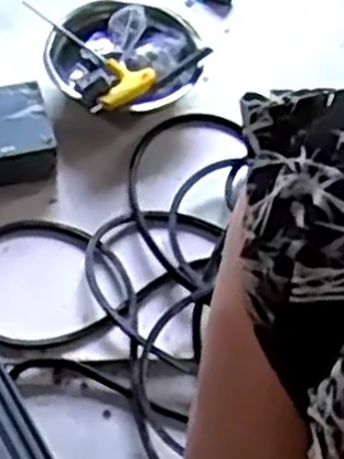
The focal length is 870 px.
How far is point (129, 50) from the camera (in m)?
1.018
